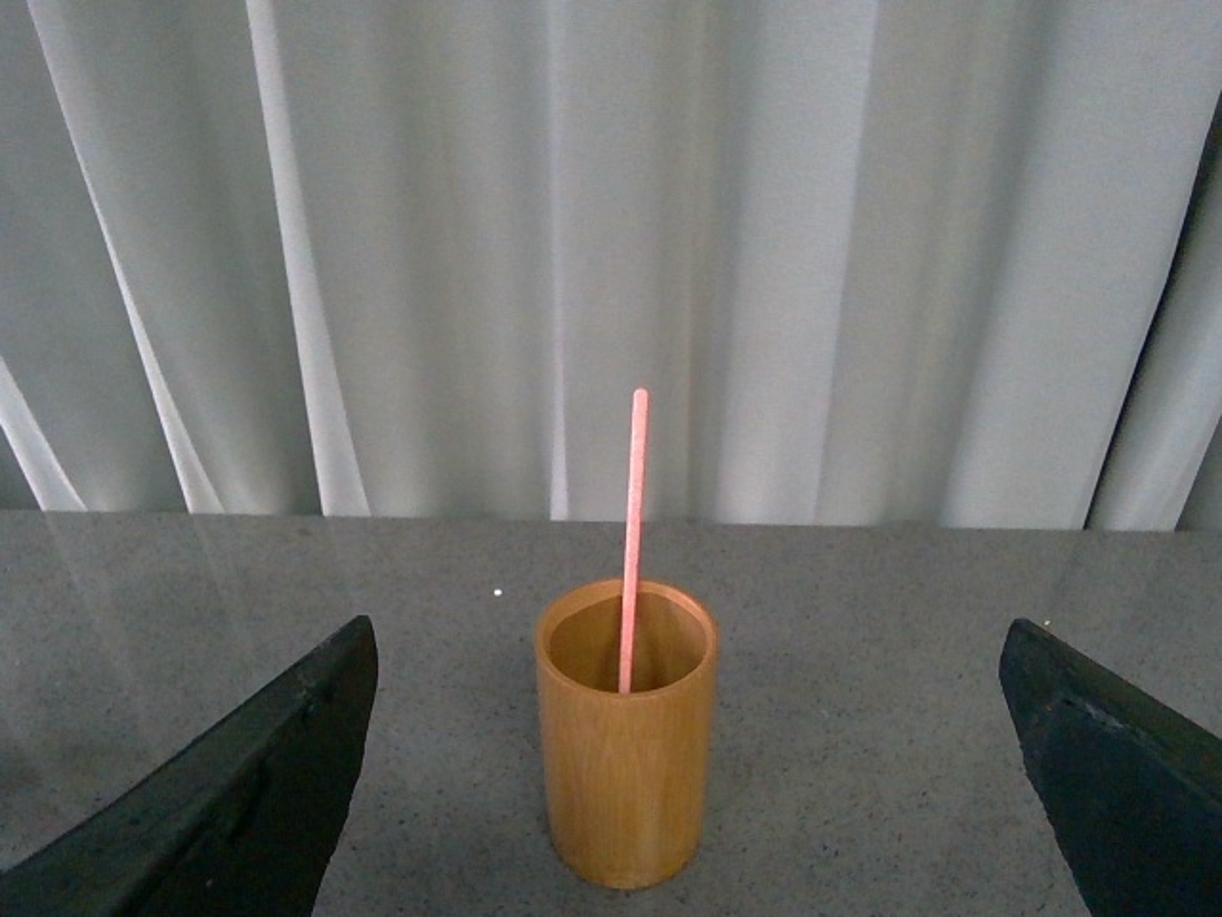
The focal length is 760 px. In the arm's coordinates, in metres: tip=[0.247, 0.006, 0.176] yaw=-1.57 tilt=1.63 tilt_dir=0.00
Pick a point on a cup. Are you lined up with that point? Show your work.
Cup: pixel (625, 755)
Going straight down, the gripper lands: below the image
Error right in the image ~ -0.007 m
Error up in the image ~ 0.150 m
Image right, in the arm's axes = (cos(yaw), sin(yaw)) = (cos(-1.57), sin(-1.57)) = (0.001, -1.000)
Image up, in the arm's axes = (-sin(yaw), cos(yaw)) = (1.000, 0.001)
Move = error right * image right + error up * image up = -0.007 * (0.001, -1.000) + 0.150 * (1.000, 0.001) = (0.150, 0.007) m
Goal = tip + move = (0.247, 0.006) + (0.150, 0.007) = (0.397, 0.013) m
Distance to move = sqrt(0.150**2 + 0.007**2) = 0.150 m
Lined up (within 0.02 m)? 0.150 >= 0.02, so no
